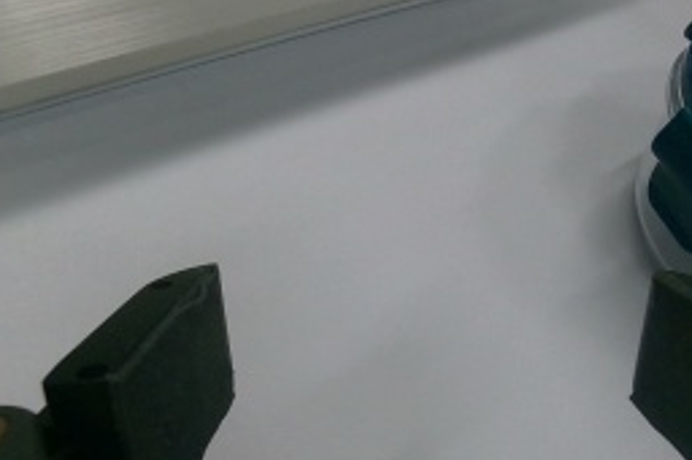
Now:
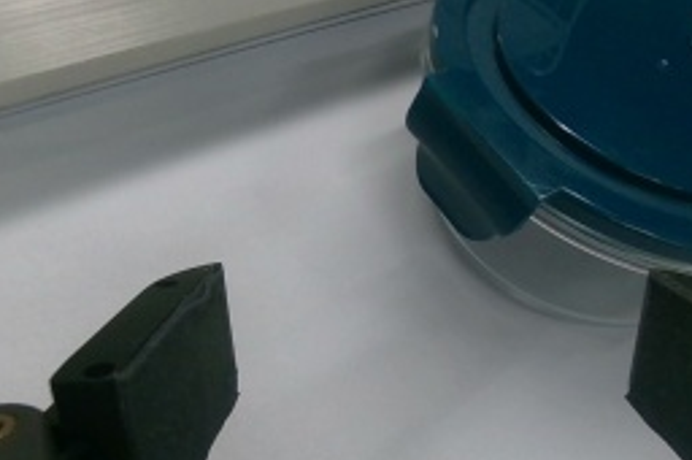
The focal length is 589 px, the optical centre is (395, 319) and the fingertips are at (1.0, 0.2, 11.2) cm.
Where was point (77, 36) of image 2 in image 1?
[72, 43]
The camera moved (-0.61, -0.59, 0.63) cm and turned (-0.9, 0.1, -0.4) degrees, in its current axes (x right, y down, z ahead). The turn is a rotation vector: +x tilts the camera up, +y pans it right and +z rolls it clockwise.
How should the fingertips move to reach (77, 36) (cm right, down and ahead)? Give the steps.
Match in image 1: (72, 43)
Lens distortion: small
Without the rotation = (72, 43) rotated by (0.9, -0.1, 0.4) degrees = (70, 29)
Disparity in x = 70 - 77 = -7 px, too small to triangulate
Depth ~ 21.6 cm
Right of the camera ~ -11.8 cm
Down from the camera ~ -10.5 cm
Offset = (right, down, depth) - fingertips = (-11.8, -10.5, 21.6) - (1.0, 0.2, 11.2) = (-12.8, -10.7, 10.4) cm
Between the fingers? no
